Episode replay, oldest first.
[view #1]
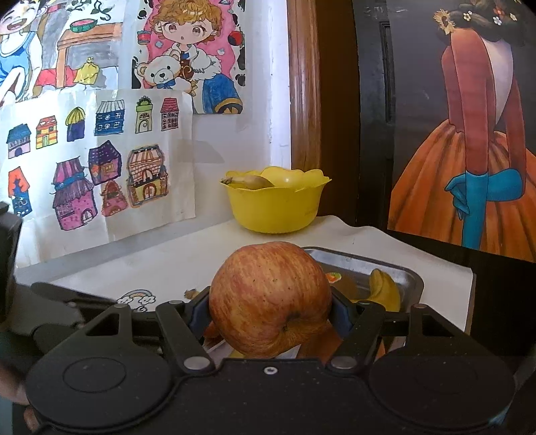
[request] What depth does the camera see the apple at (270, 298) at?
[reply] Roughly 0.098 m
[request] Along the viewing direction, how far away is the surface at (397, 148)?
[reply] Roughly 0.605 m
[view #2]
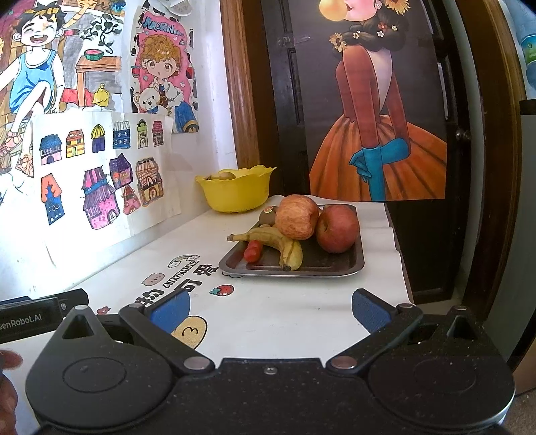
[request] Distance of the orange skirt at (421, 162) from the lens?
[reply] Roughly 0.850 m
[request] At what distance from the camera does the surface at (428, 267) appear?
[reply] Roughly 1.007 m
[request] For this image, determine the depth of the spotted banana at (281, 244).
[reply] Roughly 0.376 m
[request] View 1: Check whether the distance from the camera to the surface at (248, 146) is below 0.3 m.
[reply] No
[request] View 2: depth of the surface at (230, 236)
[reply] Roughly 0.424 m
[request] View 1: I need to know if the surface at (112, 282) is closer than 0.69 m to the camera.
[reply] Yes
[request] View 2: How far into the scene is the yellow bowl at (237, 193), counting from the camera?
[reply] Roughly 0.605 m
